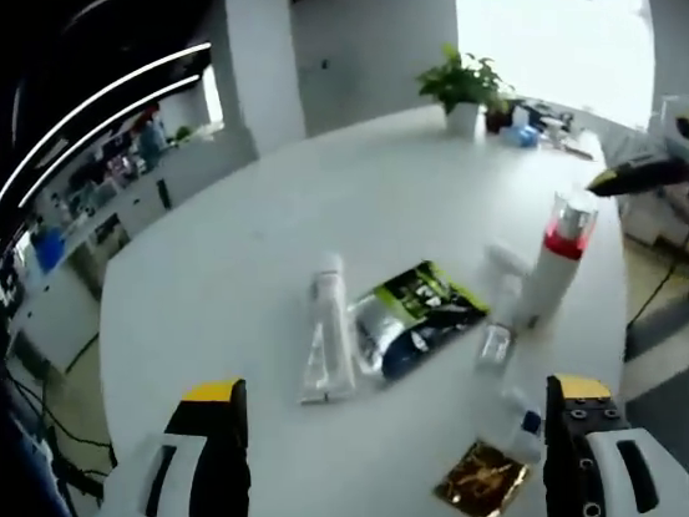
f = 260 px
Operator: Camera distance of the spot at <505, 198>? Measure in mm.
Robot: Depth: 450 mm.
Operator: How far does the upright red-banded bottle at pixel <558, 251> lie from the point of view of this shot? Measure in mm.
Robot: I'd say 159 mm.
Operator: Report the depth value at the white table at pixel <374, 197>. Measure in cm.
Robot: Roughly 52.8 cm from the viewpoint.
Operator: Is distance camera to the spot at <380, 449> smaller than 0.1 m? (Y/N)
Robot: N
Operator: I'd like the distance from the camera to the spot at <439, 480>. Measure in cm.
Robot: It's about 14.9 cm away.
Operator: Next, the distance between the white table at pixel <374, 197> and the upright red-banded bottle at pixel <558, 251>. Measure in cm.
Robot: The distance is about 40.2 cm.
